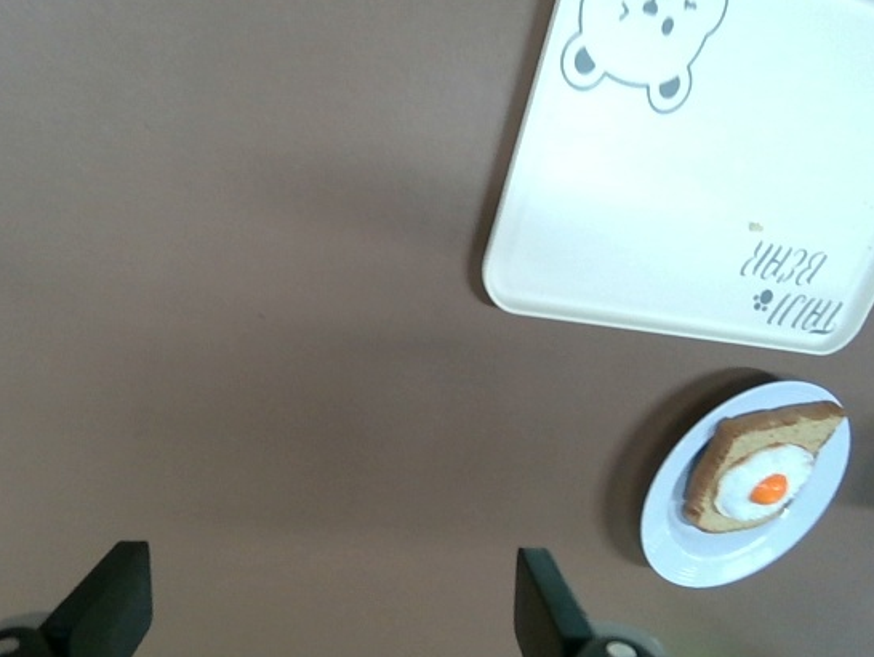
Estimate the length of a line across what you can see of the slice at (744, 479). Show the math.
Real span ~ 13.0 cm
Edge pixels: (712, 532), (790, 405)
Span in pixels = sqrt((790 - 712)**2 + (532 - 405)**2) = 149 px
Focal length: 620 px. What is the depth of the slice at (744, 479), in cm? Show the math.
Depth = focal length * real span / span in pixels = 620 * 13.0 / 149 = 54.1 cm
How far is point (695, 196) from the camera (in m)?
0.460
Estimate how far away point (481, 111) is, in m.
0.397
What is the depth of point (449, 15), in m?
0.370
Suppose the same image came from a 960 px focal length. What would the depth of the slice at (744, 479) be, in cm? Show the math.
Depth = focal length * real span / span in pixels = 960 * 13.0 / 149 = 83.8 cm
